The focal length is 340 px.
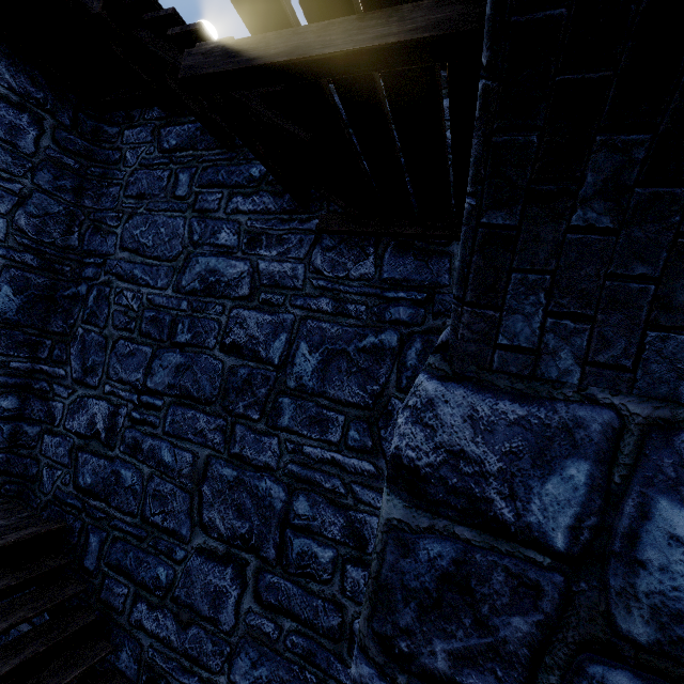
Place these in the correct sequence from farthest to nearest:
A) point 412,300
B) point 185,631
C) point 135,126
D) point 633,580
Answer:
point 135,126
point 185,631
point 412,300
point 633,580

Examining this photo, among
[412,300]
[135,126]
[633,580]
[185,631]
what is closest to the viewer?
[633,580]

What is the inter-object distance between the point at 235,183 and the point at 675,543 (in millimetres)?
4848

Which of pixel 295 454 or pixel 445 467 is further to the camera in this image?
pixel 295 454

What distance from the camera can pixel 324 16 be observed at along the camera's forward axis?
144cm

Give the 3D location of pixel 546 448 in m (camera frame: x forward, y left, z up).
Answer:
(1.40, -0.84, -0.44)

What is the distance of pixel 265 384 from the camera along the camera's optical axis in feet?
12.4

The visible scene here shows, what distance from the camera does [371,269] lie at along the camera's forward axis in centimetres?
352

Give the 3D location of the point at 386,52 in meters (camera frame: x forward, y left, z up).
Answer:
(1.36, -0.18, 1.15)

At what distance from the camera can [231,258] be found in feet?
13.7

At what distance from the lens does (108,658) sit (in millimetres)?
3977

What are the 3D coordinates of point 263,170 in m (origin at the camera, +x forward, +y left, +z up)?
(4.20, 0.96, 2.10)

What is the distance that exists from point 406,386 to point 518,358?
1.80 metres

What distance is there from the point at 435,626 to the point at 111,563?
444 centimetres

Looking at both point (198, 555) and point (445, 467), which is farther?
point (198, 555)

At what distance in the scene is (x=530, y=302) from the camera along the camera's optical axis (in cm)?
146

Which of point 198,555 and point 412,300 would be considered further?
point 198,555

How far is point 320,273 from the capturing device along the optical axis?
372cm

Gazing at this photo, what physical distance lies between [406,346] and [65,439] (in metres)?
4.86

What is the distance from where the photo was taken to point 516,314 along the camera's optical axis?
4.86ft

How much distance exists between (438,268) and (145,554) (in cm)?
459

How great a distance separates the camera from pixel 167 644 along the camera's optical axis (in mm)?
3734

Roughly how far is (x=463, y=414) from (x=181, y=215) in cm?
454
